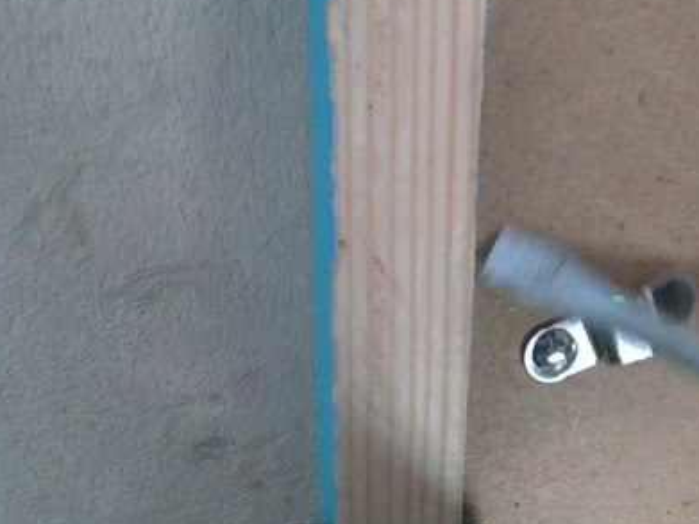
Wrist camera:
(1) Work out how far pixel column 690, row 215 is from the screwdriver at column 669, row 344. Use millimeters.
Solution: Best guess: 17 millimeters.
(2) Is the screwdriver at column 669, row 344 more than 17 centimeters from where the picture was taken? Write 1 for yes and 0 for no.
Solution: 0
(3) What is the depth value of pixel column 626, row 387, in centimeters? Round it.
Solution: Maybe 9 centimeters.
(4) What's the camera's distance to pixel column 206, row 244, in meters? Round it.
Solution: Estimated at 0.09 meters.
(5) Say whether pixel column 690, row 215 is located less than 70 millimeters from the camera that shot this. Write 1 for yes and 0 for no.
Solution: 0
